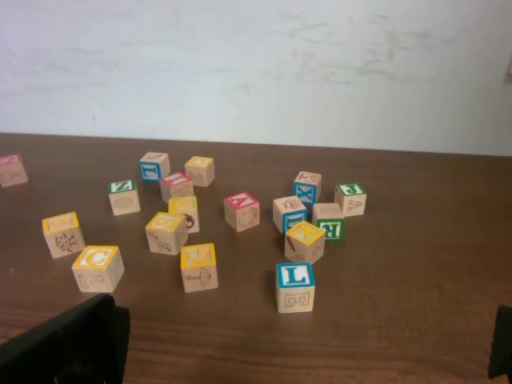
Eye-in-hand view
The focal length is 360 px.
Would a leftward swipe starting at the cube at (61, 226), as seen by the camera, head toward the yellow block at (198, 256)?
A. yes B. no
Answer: B
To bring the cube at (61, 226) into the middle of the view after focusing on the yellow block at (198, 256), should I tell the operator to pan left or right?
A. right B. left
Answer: B
